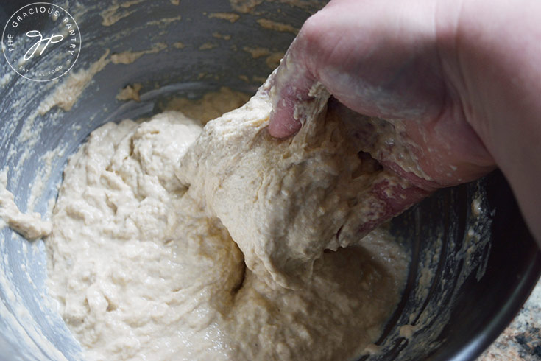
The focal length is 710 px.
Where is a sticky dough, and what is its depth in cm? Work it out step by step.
Position in the image: (222, 239)
Edges: (51, 233), (402, 251)
Span in the image = √((402 − 51)² + (251 − 233)²) = 351 px
True span ≈ 20.0 cm
Distance from the camera = focal length × true span / span in the image = 710 × 20.0 / 351 = 40.5 cm
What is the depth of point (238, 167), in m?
0.383
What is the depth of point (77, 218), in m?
0.439
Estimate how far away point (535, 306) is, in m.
0.378
